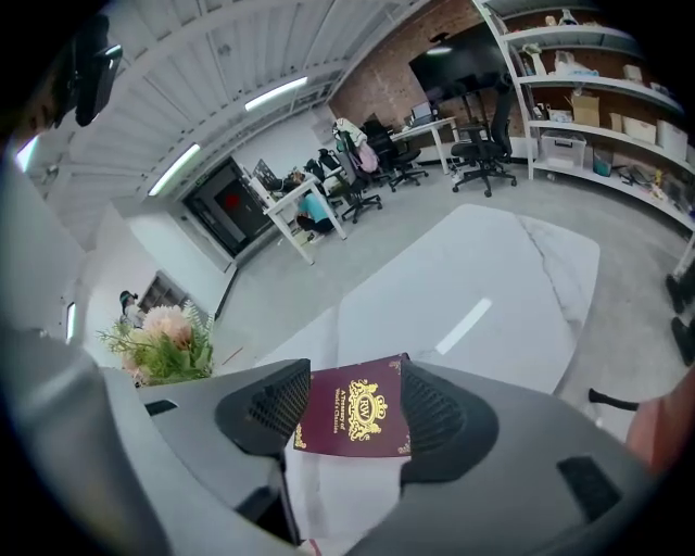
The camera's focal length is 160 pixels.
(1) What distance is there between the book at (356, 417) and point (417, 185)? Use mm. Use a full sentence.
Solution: The direct distance between the book at (356, 417) and point (417, 185) works out to 2593 mm.
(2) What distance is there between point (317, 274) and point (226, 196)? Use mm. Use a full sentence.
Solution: The direct distance between point (317, 274) and point (226, 196) works out to 4407 mm.
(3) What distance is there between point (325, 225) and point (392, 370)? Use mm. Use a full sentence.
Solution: The direct distance between point (325, 225) and point (392, 370) works out to 2153 mm.
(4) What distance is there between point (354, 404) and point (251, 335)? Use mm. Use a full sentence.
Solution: The direct distance between point (354, 404) and point (251, 335) works out to 1701 mm.
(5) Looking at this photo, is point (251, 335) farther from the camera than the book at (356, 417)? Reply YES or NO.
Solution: YES
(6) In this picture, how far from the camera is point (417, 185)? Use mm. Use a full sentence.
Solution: From the viewpoint of this photo, point (417, 185) is 2083 mm away.
